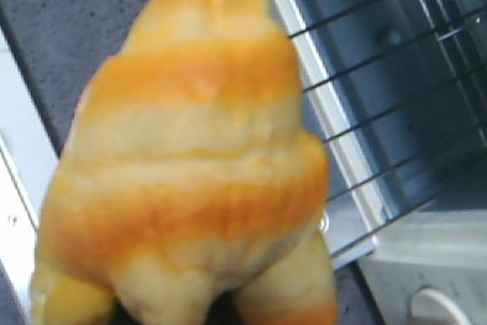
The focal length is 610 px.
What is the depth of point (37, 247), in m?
0.122
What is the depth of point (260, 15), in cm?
12.0
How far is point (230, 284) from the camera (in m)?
0.111
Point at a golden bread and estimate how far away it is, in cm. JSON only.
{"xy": [188, 164], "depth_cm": 10.7}
